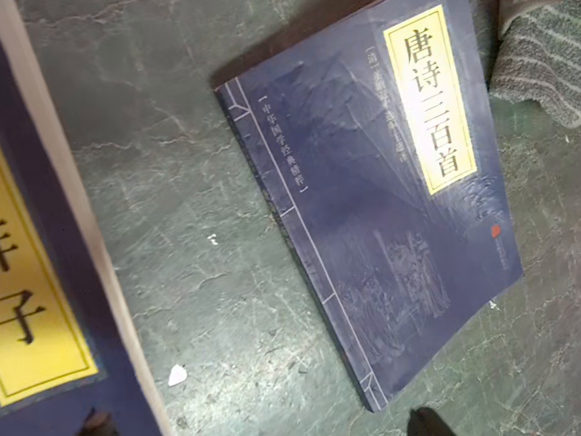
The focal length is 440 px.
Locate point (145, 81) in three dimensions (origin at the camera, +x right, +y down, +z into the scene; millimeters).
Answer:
(-64, -57, 187)

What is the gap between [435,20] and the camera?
0.778 ft

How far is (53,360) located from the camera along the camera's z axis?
130 millimetres

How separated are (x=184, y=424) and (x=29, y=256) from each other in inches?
4.69

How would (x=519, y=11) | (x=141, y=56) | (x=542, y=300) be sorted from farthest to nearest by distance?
(x=542, y=300) → (x=519, y=11) → (x=141, y=56)

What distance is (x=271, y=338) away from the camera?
22.7 centimetres

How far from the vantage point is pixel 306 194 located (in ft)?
0.735

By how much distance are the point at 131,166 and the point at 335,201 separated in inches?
4.07

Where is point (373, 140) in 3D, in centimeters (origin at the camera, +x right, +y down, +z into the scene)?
(4.4, -4.0, 23.8)

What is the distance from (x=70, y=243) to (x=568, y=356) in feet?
1.232

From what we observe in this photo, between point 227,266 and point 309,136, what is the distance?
0.073m

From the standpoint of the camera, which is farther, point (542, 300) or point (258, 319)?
point (542, 300)

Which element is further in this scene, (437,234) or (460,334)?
(460,334)

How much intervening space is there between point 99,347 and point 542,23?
0.310 m

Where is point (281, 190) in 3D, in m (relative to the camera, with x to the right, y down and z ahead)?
(-0.005, -0.013, 0.218)

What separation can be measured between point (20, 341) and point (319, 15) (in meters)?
0.195

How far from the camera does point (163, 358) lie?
19.9 centimetres

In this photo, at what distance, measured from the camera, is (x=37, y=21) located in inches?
6.47

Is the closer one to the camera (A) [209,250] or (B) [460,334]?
(A) [209,250]

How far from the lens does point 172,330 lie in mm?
200

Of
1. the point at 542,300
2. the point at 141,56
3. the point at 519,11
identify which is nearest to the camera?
the point at 141,56

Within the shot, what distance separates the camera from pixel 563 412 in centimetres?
35.8

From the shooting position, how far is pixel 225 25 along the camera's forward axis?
0.204 meters
